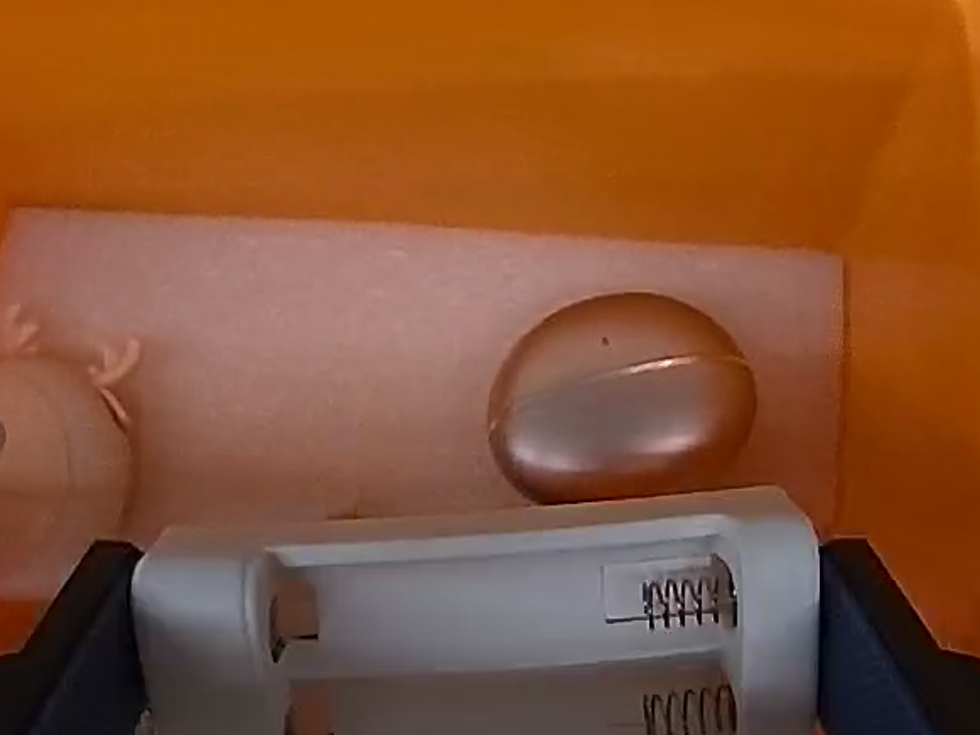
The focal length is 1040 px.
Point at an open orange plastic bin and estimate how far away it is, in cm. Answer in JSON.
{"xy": [363, 64], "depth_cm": 21.4}
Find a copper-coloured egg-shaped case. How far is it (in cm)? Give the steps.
Pixel: (621, 397)
Edge pixels: (487, 406), (756, 386)
Apparent size = sqrt((756 - 487)^2 + (406 - 386)^2) = 270 px
Physical size ≈ 6.4 cm
Distance from the camera = focal length * physical size / apparent size = 1040 * 6.4 / 270 = 24.7 cm
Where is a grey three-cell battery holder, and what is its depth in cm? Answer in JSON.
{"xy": [476, 715], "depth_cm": 11.1}
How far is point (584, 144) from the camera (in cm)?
23.3
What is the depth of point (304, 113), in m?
0.236
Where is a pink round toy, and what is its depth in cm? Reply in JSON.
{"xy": [12, 457], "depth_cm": 24.8}
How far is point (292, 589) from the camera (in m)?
0.111
